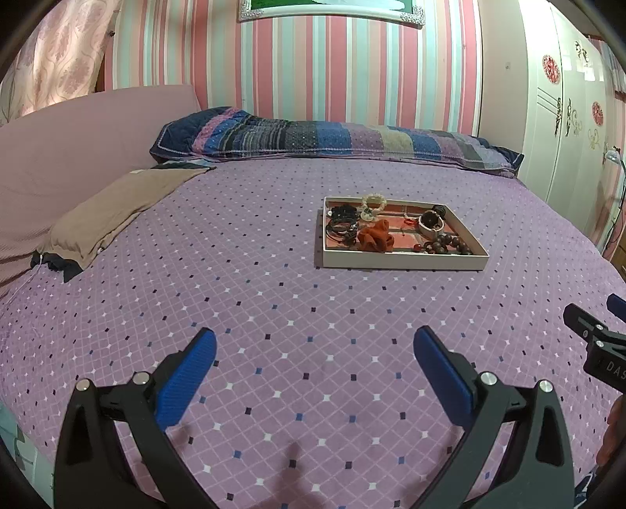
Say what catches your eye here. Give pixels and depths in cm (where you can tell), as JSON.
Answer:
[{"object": "tray", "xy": [403, 262], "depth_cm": 39.9}, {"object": "white bangle", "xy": [430, 225]}, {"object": "orange scrunchie", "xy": [375, 240], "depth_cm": 38.5}, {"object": "bed", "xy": [243, 297], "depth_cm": 34.7}]

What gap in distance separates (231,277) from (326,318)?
17.5 cm

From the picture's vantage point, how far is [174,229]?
536 millimetres

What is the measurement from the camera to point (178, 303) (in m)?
0.327

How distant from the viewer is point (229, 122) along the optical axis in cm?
125.7

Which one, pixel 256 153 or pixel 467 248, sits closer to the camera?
pixel 467 248

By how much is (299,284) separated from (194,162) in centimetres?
103.1

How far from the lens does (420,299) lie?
344 millimetres

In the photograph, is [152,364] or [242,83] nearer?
[152,364]

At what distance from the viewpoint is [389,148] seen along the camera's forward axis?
1081 mm

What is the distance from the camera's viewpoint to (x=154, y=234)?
1.701 feet

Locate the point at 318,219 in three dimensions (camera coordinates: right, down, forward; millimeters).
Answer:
(10, -89, 567)

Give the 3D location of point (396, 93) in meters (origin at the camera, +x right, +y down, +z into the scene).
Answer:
(0.606, -1.209, 1.408)

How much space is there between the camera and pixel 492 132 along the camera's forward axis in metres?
1.262

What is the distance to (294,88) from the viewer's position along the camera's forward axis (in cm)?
144.3

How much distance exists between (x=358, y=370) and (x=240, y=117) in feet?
5.438

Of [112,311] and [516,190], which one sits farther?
[516,190]

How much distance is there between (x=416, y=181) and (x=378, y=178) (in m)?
0.157
